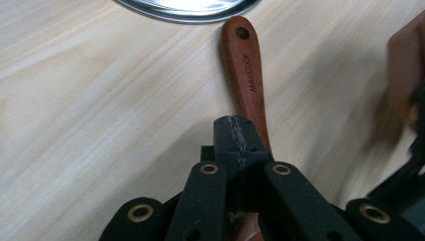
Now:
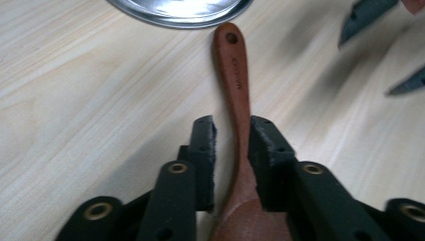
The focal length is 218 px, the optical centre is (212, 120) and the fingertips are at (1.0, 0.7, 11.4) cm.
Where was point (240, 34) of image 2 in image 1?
[252, 29]
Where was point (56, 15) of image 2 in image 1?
[42, 5]
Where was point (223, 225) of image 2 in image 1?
out of view
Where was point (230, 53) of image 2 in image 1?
[240, 50]
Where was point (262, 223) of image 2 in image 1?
out of view
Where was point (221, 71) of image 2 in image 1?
[230, 70]
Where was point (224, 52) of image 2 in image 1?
[233, 48]
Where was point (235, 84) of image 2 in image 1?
[246, 85]
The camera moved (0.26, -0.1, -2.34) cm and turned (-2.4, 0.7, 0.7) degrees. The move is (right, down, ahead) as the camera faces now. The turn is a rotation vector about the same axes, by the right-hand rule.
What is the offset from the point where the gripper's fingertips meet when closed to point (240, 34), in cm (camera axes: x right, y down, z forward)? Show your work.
In image 1: (252, 29)
Lens distortion: small
Corrected for the turn = (252, 29) rotated by (2.4, -0.7, -0.7) degrees = (249, 18)
Disparity in y = 18 - 34 = -16 px
Pixels from centre = 18 - 120 = -102 px
Depth = (focal length * move down - pixels from centre * move ahead) / disparity = (218 * (-0.1) - (-102) * (-2.34)) / (-16) = (-21.8 - 238.68) / (-16) = -260.48 / (-16) = 16.3 cm
Right of the camera = (x - centre x) * depth / focal length = (240 - 212) * 16.3 / 218 = 2.1 cm
Down from the camera = (y - centre y) * depth / focal length = (34 - 120) * 16.3 / 218 = -6.4 cm
Offset = (right, down, depth) - fingertips = (2.1, -6.4, 16.3) - (1.0, 0.7, 11.4) = (1.1, -7.1, 4.9) cm
Would closing now pinch that exact spot? no
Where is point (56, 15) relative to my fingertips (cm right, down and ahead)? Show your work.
In image 1: (42, 5)
Lens distortion: small
Corrected for the turn = (42, 5) rotated by (2.4, -0.7, -0.7) degrees = (32, -6)
Disparity in x = 32 - 56 = -24 px
Pixels from centre = 32 - 212 = -180 px
Depth = (focal length * move right - pixels from centre * move ahead) / disparity = (218 * 0.26 - (-180) * (-2.34)) / (-24) = (56.68 - 421.2) / (-24) = -364.52 / (-24) = 15.2 cm
Right of the camera = (x - centre x) * depth / focal length = (56 - 212) * 15.2 / 218 = -10.9 cm
Down from the camera = (y - centre y) * depth / focal length = (15 - 120) * 15.2 / 218 = -7.3 cm
Offset = (right, down, depth) - fingertips = (-10.9, -7.3, 15.2) - (1.0, 0.7, 11.4) = (-11.9, -8.0, 3.8) cm
Would closing now pinch that exact spot? no
